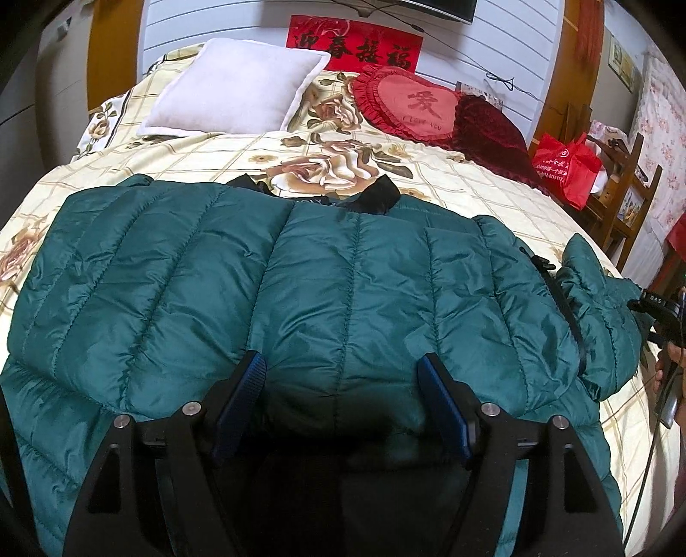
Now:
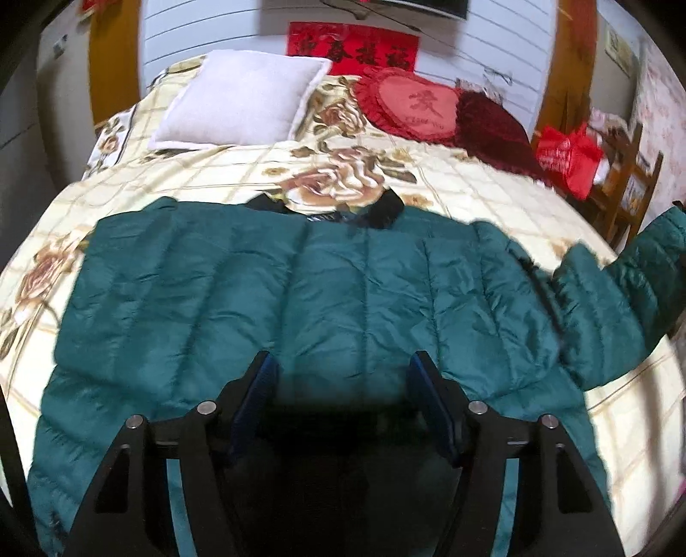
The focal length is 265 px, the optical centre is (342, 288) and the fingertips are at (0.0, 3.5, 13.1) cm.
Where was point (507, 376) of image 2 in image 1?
[522, 393]
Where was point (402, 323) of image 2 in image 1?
[396, 331]
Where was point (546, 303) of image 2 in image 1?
[564, 307]
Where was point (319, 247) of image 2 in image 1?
[301, 233]
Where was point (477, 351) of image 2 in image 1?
[486, 363]
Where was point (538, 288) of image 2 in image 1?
[554, 290]
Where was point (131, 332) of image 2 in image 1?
[77, 320]
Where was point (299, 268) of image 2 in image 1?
[276, 259]
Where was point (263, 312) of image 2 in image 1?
[228, 313]
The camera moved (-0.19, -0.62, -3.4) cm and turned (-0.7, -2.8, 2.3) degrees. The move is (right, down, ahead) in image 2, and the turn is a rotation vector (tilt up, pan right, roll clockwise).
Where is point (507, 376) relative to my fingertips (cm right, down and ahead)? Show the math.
Same point in image 1: (522, 393)
Lens distortion: too large to triangulate
Depth by eye ≈ 14.1 cm
Right of the camera ≈ 10.8 cm
Down from the camera ≈ 5.8 cm
Offset = (right, down, depth) - fingertips = (10.8, 5.8, 14.1) - (0.0, 3.5, 13.1) = (10.8, 2.3, 1.0) cm
Would the fingertips close on that exact spot? no
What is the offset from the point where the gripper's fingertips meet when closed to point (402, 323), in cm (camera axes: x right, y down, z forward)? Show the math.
Same point in image 1: (396, 331)
Lens distortion: small
Corrected for the turn = (396, 331) rotated by (0.7, 2.8, -2.3) degrees = (411, 326)
Disparity in x = 411 - 402 = 9 px, too small to triangulate
Depth by eye ≈ 15.4 cm
Right of the camera = (x - centre x) × depth / focal length = (402 - 342) × 15.4 / 265 = 3.5 cm
Down from the camera = (y - centre y) × depth / focal length = (323 - 288) × 15.4 / 265 = 2.0 cm
Offset = (right, down, depth) - fingertips = (3.5, 2.0, 15.4) - (0.0, 3.5, 13.1) = (3.5, -1.5, 2.3) cm
Would the fingertips close on that exact spot? no
